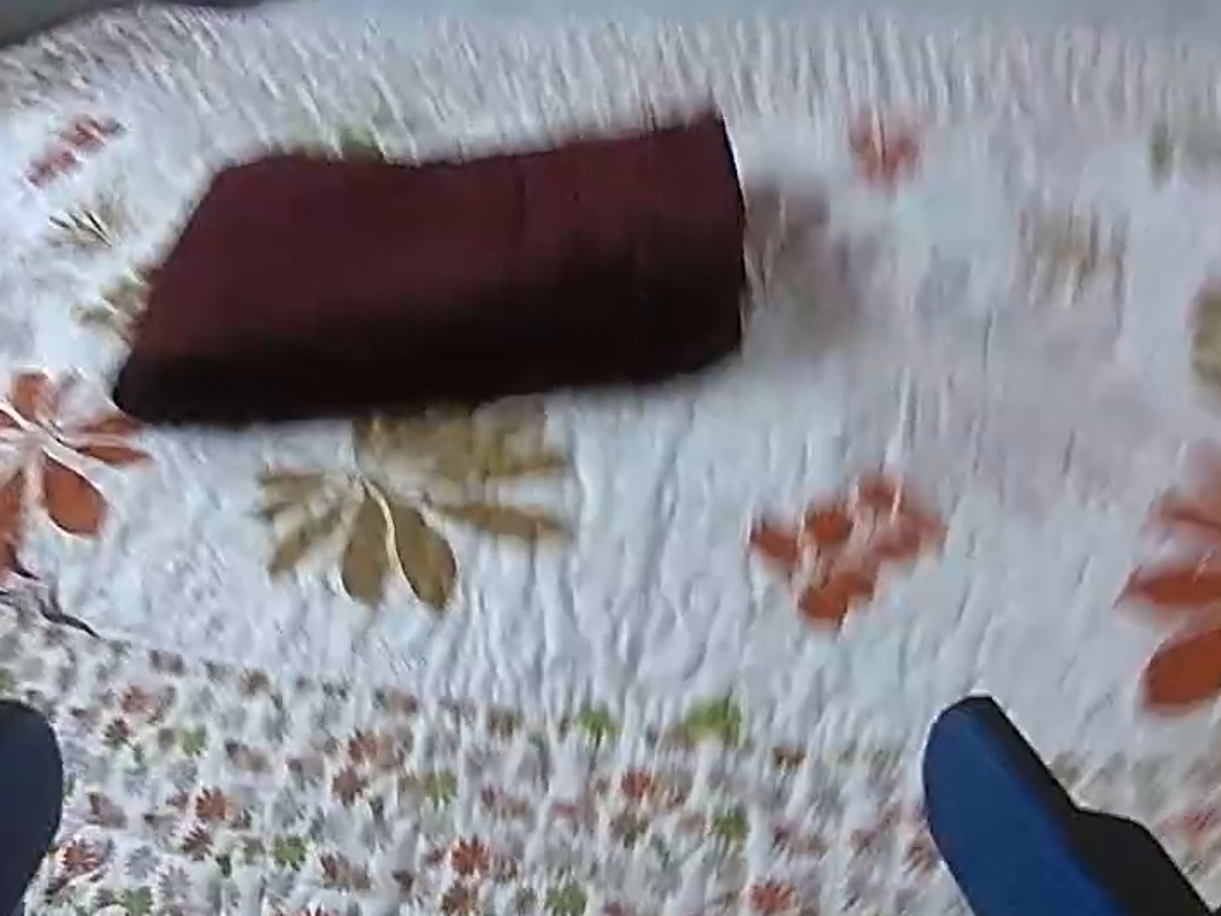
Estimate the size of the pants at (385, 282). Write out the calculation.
Actual size ≈ 30.5 cm
Edges: (138, 306), (745, 249)
Apparent size = sqrt((745 - 138)^2 + (306 - 249)^2) = 610 px
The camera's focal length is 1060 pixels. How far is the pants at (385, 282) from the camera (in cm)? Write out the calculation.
Depth = focal length * actual size / apparent size = 1060 * 30.5 / 610 = 53.0 cm
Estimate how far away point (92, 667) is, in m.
0.410
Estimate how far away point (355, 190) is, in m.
0.581
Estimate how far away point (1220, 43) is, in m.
0.699
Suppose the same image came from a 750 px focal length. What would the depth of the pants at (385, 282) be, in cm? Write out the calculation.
Depth = focal length * actual size / apparent size = 750 * 30.5 / 610 = 37.5 cm
